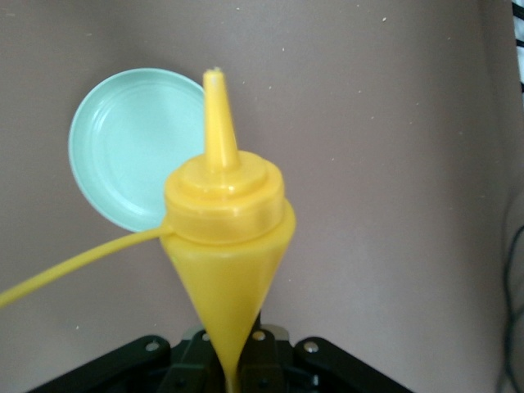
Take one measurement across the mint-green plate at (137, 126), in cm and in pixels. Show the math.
Physical size ≈ 19.1 cm
Edge pixels: (94, 207), (174, 72)
Size in the image = √((174 - 94)² + (207 - 72)²) = 157 px
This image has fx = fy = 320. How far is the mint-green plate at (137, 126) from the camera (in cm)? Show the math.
Depth = focal length · physical size / size in the image = 320 · 19.1 / 157 = 38.9 cm
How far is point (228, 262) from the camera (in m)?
0.120
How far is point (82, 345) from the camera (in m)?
0.467
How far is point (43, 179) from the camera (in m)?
0.409
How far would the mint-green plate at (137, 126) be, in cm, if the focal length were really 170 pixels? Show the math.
Depth = focal length · physical size / size in the image = 170 · 19.1 / 157 = 20.7 cm
